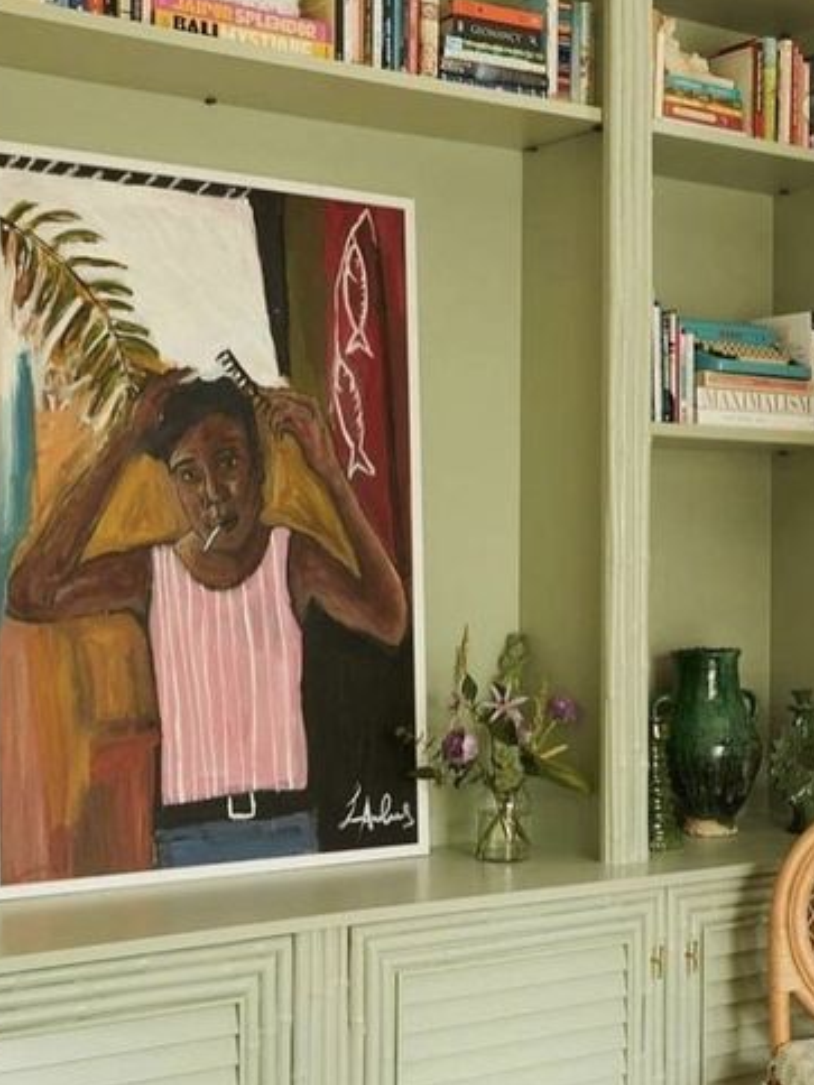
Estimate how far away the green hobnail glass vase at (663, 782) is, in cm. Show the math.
Edges: (661, 694), (664, 850)
Actual size ≈ 29.3 cm
Size in the image = sqrt((664 - 661)^2 + (850 - 694)^2) = 156 px
Focal length ≈ 1760 px
Depth = focal length * actual size / size in the image = 1760 * 29.3 / 156 = 330.6 cm
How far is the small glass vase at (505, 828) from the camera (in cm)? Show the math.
Edges: (503, 792), (504, 865)
Actual size ≈ 12.8 cm
Size in the image = sqrt((504 - 503)^2 + (865 - 792)^2) = 73 px
Depth = focal length * actual size / size in the image = 1760 * 12.8 / 73 = 308.6 cm
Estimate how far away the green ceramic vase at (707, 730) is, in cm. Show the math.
Edges: (715, 646), (715, 838)
Actual size ≈ 36.6 cm
Size in the image = 838 - 646 = 192 px
Depth = focal length * actual size / size in the image = 1760 * 36.6 / 192 = 335.5 cm
